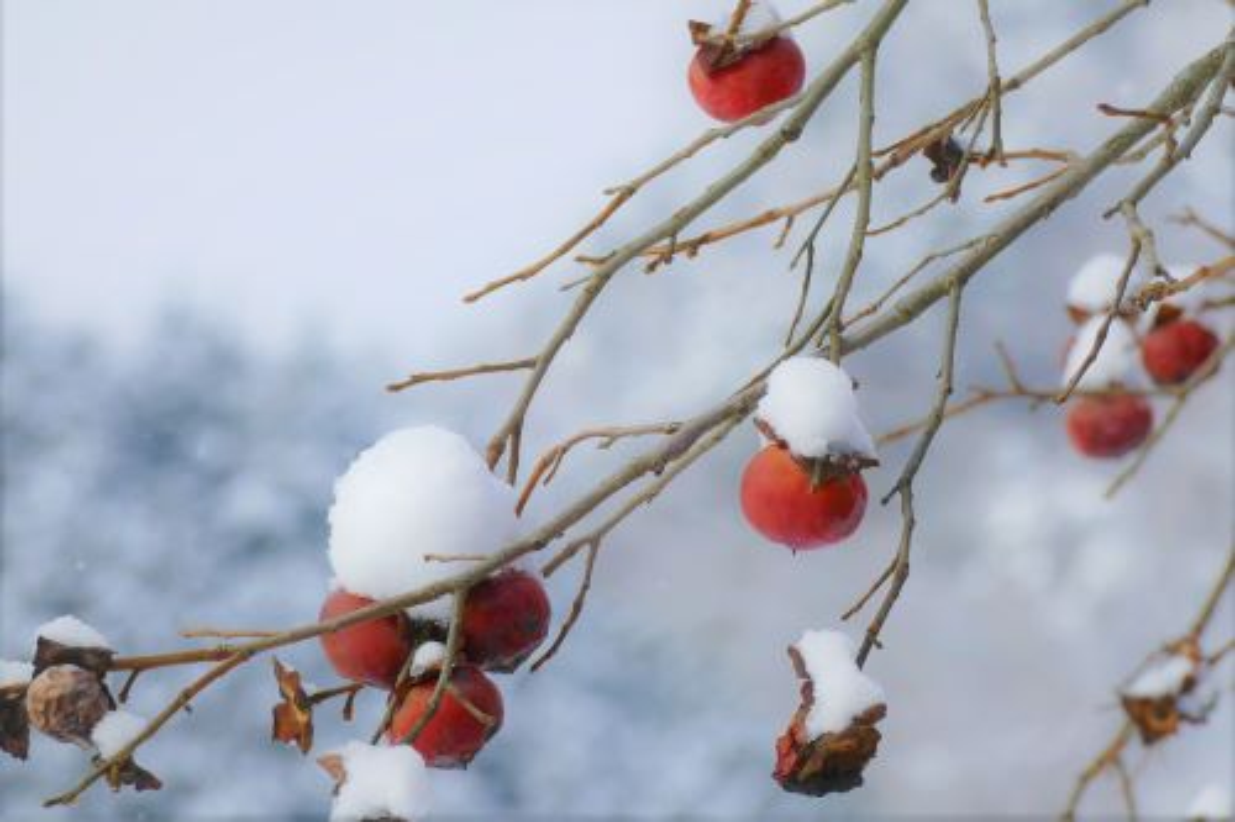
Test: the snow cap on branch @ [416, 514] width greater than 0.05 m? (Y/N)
Y
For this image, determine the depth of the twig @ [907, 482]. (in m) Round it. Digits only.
0.95
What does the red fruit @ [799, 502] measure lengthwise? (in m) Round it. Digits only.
0.05
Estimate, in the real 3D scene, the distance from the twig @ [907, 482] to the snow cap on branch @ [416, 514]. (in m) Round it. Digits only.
0.20
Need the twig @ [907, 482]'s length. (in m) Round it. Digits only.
0.16
